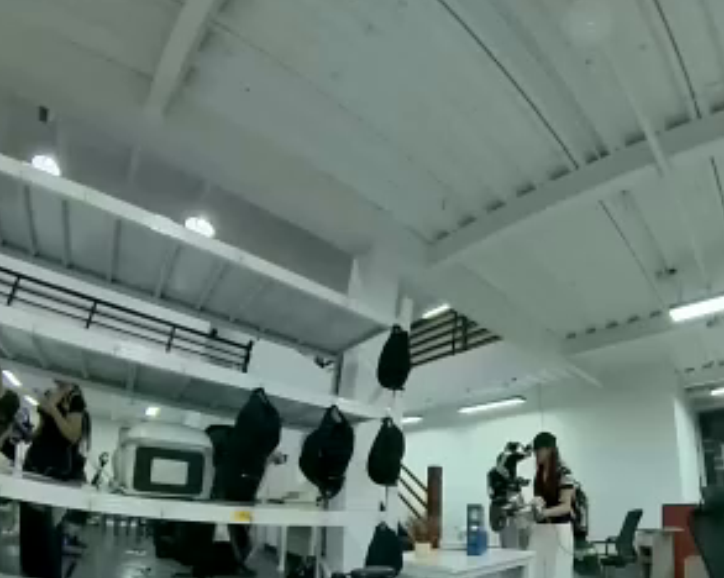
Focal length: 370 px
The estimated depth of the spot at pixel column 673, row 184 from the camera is 1.63 m.
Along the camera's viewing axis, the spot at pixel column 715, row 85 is 1.28 m out.
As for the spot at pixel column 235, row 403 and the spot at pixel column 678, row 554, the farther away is the spot at pixel column 678, row 554.
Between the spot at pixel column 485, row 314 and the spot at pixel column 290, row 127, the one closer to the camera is the spot at pixel column 290, row 127.
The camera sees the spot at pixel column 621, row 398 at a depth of 3.83 m.
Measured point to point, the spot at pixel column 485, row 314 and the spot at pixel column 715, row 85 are 2.36 m apart.
